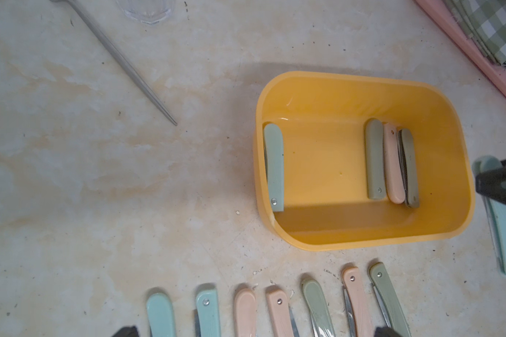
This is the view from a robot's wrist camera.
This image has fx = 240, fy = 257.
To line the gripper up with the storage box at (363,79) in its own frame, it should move 12 centimeters to the right and 7 centimeters up.
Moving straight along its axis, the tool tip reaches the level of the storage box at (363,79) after 22 centimeters.
